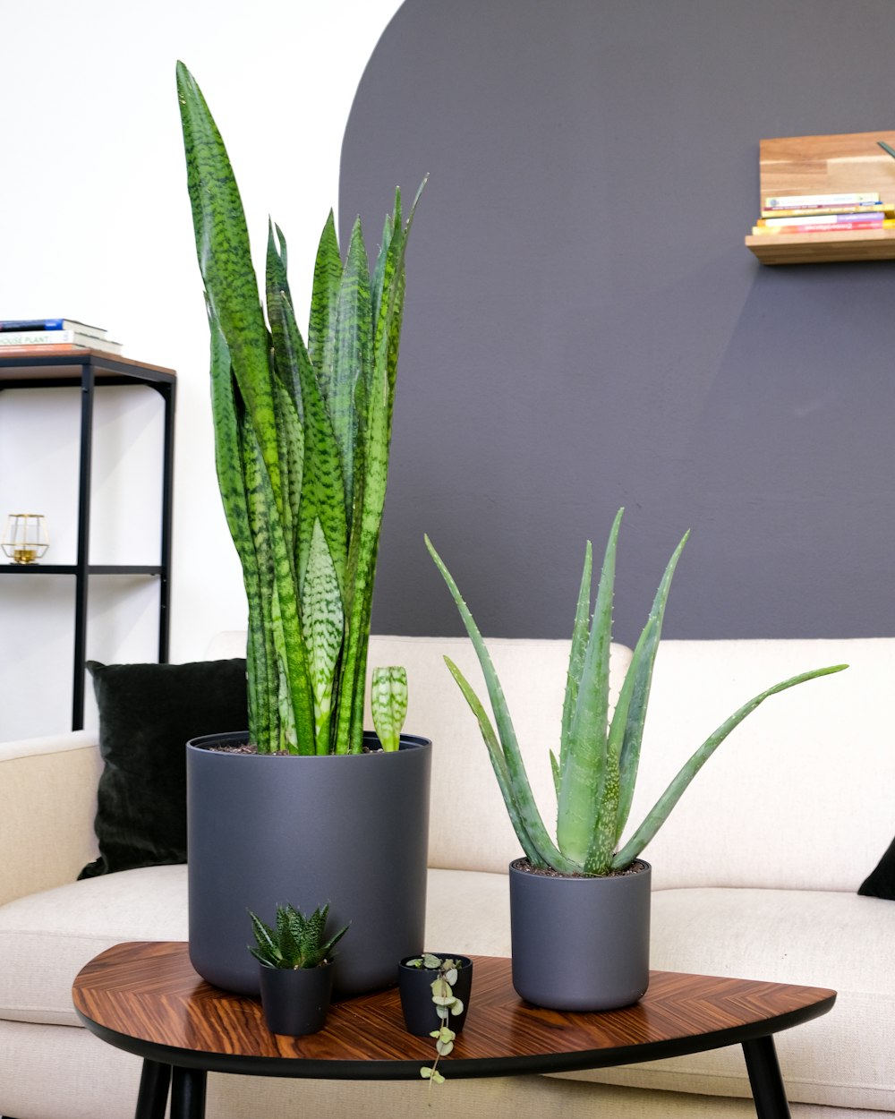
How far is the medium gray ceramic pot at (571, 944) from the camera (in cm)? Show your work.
Opposite edges: (579, 877), (579, 1012)
Real size ≈ 11.9 cm
Size in pixels = 1012 − 877 = 135 px
Focal length ≈ 1170 px
Distance from the camera = focal length × real size ÷ size in pixels = 1170 × 11.9 ÷ 135 = 103.1 cm
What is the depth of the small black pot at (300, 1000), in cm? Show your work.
Opposite edges: (297, 968), (296, 1037)
Real size ≈ 5.7 cm
Size in pixels = √((297 − 296)² + (1037 − 968)²) = 69 px
Distance from the camera = focal length × real size ÷ size in pixels = 1170 × 5.7 ÷ 69 = 96.7 cm
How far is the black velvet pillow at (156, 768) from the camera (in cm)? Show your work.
Opposite edges: (163, 664), (163, 865)
Real size ≈ 35.0 cm
Size in pixels = 865 − 664 = 201 px
Distance from the camera = focal length × real size ÷ size in pixels = 1170 × 35.0 ÷ 201 = 203.7 cm
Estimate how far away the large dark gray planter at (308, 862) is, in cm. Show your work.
Opposite edges: (243, 733), (244, 995)
Real size ≈ 24.0 cm
Size in pixels = √((244 − 243)² + (995 − 733)²) = 262 px
Distance from the camera = focal length × real size ÷ size in pixels = 1170 × 24.0 ÷ 262 = 107.2 cm
